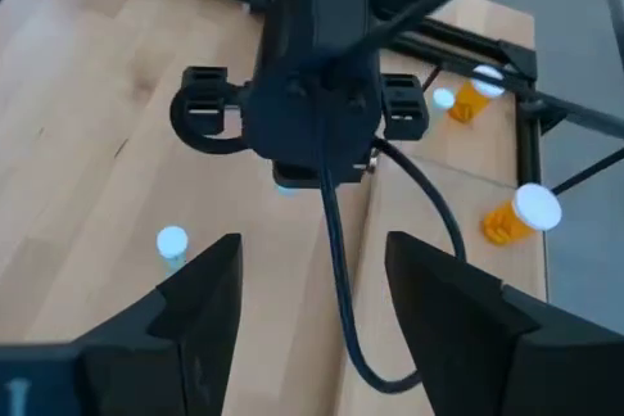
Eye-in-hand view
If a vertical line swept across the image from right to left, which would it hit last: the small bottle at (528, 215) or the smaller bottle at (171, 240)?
the smaller bottle
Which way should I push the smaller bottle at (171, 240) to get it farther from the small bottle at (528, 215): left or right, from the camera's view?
left
